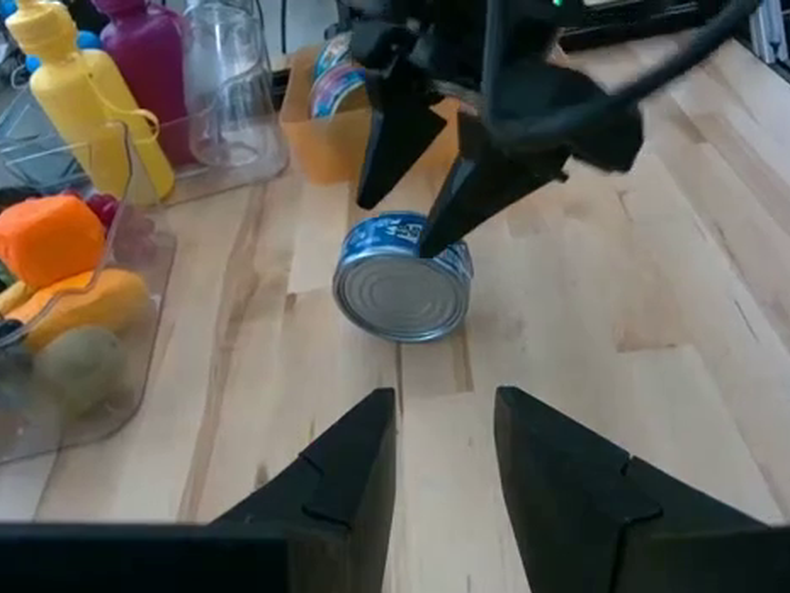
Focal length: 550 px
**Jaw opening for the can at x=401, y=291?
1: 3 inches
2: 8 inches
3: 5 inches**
1: 3 inches

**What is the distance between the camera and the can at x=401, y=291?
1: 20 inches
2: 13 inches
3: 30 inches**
2: 13 inches

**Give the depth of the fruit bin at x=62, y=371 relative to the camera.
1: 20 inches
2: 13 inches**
2: 13 inches

